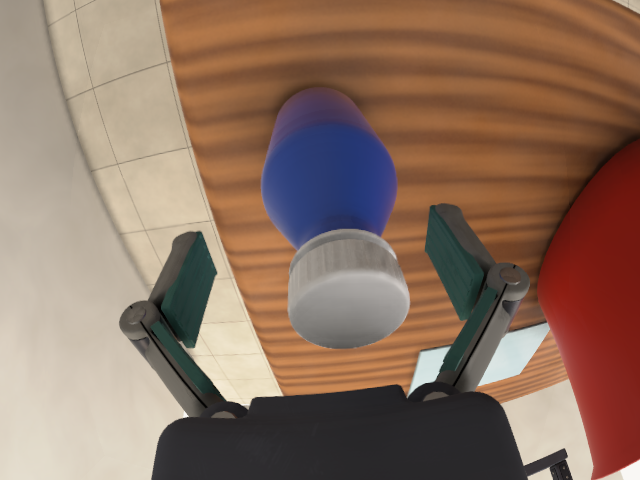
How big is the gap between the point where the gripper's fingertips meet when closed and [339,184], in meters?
0.06

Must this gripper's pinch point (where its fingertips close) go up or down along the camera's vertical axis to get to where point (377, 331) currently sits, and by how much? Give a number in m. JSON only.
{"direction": "down", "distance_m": 0.021}

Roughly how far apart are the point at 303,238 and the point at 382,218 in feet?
0.08

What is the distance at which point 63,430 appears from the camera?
0.63 m

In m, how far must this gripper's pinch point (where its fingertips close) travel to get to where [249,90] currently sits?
0.09

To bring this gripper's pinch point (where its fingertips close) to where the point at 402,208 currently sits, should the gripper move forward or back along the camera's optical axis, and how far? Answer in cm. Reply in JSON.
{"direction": "forward", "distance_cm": 6.7}

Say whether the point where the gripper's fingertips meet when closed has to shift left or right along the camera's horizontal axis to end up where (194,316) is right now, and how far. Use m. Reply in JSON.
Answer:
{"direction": "left", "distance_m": 0.046}

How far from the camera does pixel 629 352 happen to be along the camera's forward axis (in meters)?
0.12

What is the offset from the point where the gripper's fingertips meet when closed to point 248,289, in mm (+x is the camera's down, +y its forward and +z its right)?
(39, 103, -54)

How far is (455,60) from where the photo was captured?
0.15 m

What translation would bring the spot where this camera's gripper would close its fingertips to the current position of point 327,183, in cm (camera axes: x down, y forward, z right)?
(-1.4, -5.4, 0.3)

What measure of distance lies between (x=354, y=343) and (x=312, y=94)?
0.368 ft

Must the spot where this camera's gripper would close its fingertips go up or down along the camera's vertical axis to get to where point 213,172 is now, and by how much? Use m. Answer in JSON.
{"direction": "up", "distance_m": 0.040}

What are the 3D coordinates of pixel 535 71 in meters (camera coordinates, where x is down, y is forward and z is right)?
(-0.104, 0.146, 0.133)

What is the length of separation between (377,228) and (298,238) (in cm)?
2.1

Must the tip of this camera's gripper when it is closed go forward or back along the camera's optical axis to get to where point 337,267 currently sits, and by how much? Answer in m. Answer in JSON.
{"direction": "back", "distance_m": 0.078}

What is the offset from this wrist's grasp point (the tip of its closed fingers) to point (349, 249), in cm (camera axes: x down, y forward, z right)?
(0.2, -7.4, 0.7)

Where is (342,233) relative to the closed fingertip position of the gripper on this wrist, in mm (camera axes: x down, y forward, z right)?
(-1, -70, 6)

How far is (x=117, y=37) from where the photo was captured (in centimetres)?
72.4

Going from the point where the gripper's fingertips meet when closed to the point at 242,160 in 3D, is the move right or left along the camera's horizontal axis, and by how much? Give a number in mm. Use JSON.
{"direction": "left", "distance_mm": 44}
